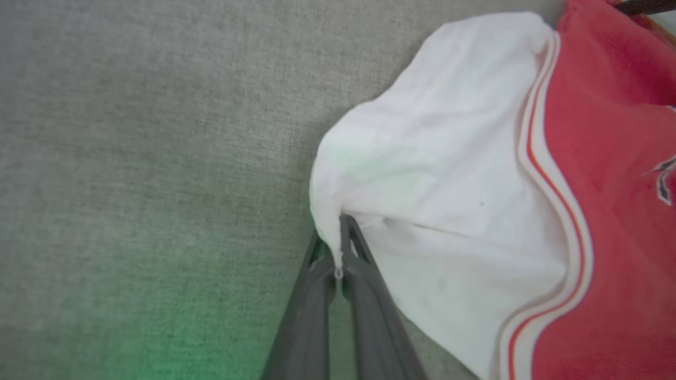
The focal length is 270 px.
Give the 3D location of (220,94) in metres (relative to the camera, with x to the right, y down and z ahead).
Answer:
(-0.043, -0.035, 0.095)

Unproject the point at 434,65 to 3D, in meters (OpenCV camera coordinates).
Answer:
(0.043, -0.055, 0.115)

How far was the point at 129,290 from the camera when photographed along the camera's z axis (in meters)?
0.084

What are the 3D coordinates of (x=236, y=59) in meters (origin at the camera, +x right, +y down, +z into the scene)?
(-0.039, -0.050, 0.099)

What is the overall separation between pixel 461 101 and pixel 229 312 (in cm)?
12.4

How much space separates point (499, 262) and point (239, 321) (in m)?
0.101

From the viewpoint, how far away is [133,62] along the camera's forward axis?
0.298 feet

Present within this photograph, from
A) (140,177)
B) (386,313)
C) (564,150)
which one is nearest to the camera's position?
(386,313)

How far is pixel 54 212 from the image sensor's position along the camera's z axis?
8.0cm

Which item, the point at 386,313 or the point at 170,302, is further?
the point at 170,302

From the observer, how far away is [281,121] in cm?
9.9

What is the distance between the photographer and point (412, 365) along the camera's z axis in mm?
52

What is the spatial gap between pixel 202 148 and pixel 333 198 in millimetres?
49

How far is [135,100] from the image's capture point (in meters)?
0.089

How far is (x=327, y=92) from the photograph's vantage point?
10.5 centimetres

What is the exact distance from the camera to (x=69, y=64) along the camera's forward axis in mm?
86

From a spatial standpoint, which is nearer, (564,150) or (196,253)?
(196,253)

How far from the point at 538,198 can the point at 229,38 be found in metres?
0.147

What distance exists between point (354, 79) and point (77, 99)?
0.327 feet

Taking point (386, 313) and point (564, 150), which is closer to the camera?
point (386, 313)

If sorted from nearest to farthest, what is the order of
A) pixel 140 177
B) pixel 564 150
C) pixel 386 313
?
pixel 386 313 → pixel 140 177 → pixel 564 150

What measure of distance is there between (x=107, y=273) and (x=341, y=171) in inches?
3.30

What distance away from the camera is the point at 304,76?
10.4 cm
